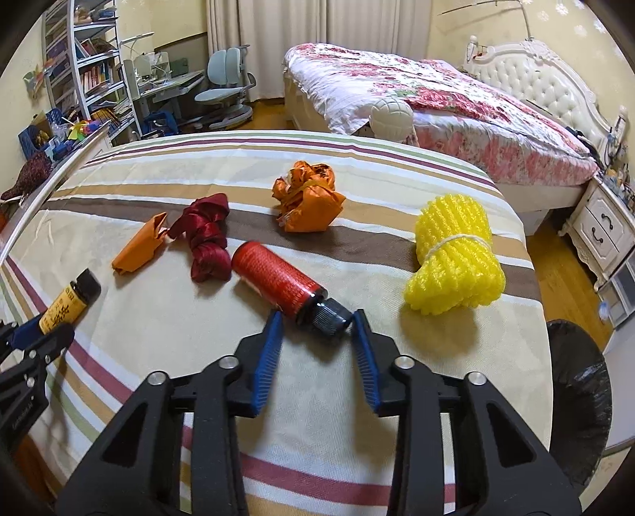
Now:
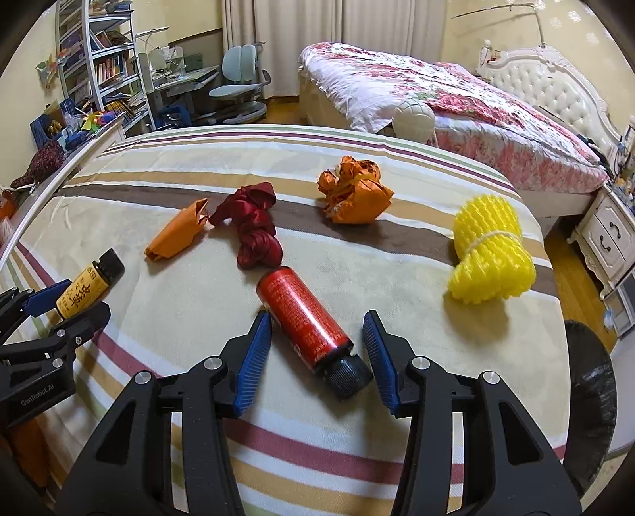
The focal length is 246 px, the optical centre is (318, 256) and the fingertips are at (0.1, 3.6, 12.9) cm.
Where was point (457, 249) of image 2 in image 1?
[417, 255]
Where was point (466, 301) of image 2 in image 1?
[425, 312]
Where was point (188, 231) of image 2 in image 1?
[149, 245]
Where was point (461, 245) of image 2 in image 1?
[421, 250]
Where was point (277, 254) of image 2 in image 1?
[226, 266]
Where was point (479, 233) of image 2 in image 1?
[439, 237]
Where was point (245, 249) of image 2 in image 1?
[195, 263]
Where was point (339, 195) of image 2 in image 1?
[291, 202]
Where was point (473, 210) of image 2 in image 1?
[434, 212]
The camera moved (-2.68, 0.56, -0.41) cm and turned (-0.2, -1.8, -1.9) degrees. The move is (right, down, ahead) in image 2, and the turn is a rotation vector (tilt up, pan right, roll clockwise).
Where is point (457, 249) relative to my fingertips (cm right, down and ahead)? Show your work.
Match in image 1: (417, 255)
Lens distortion: too large to triangulate
Depth ~ 14.7 cm
Right of the camera ~ 9.4 cm
Down from the camera ~ -0.4 cm
From the fingertips = (right, down, depth) - fingertips = (9.4, -0.4, 14.7) - (0.1, 3.6, 12.9) = (9.3, -4.0, 1.8) cm
Would the fingertips close on that exact spot? no
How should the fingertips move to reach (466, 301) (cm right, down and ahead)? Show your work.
Match in image 1: (425, 312)
Lens distortion: too large to triangulate
Depth ~ 12.4 cm
Right of the camera ~ 8.8 cm
Down from the camera ~ 2.6 cm
From the fingertips = (right, down, depth) - fingertips = (8.8, 2.6, 12.4) - (0.1, 3.6, 12.9) = (8.7, -1.0, -0.5) cm
Would the fingertips close on that exact spot? no
